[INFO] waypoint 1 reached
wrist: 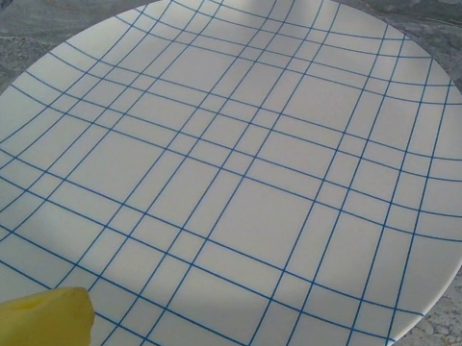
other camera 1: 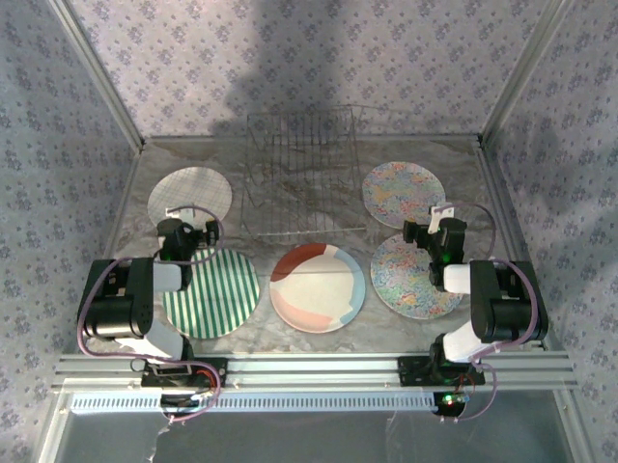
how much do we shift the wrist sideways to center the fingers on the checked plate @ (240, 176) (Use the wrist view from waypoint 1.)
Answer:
Roughly 1.9 cm to the left for the checked plate @ (240, 176).
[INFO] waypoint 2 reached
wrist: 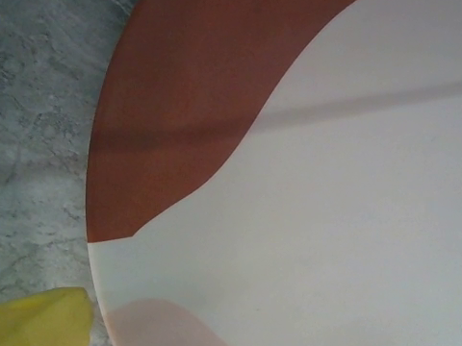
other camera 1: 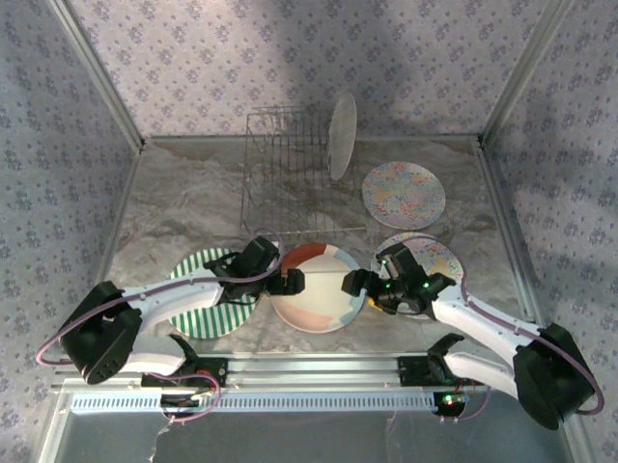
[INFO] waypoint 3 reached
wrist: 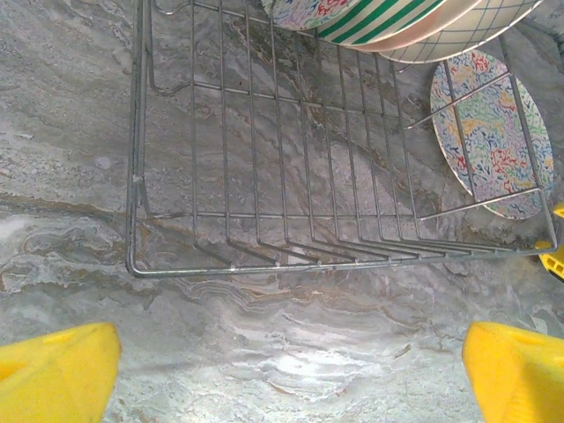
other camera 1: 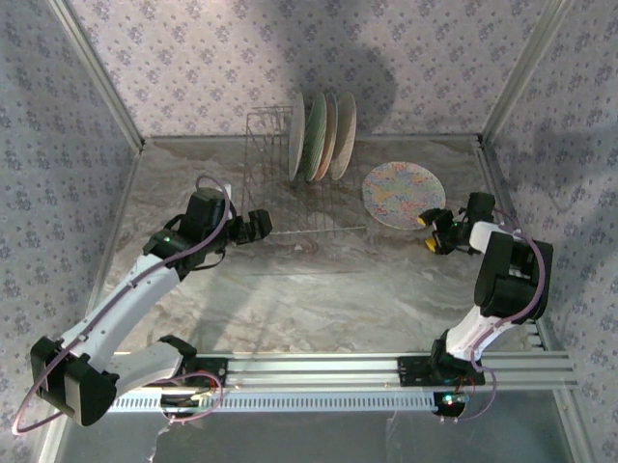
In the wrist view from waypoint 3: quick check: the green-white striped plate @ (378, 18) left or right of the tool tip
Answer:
Pretty sure it's right.
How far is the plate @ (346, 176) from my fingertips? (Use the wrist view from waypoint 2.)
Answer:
Estimated at 6.4 cm.
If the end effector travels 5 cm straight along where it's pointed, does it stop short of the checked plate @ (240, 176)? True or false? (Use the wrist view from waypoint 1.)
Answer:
true
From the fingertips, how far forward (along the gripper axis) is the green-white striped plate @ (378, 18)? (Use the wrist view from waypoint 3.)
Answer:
27.9 cm forward.
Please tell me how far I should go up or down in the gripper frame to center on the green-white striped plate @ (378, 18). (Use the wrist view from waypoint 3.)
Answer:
9.5 cm up relative to the gripper axis.
